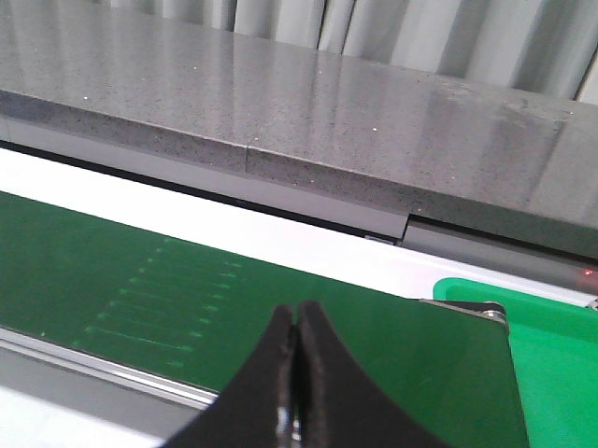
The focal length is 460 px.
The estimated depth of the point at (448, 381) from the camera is 346mm.
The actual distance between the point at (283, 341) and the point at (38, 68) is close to 761mm.
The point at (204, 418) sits 69mm from the camera.
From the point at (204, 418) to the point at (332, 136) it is 606mm.
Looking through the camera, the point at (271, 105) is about 727mm away.
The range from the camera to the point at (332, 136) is 655mm.
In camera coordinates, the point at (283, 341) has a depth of 91mm.
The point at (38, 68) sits 700mm from the camera.
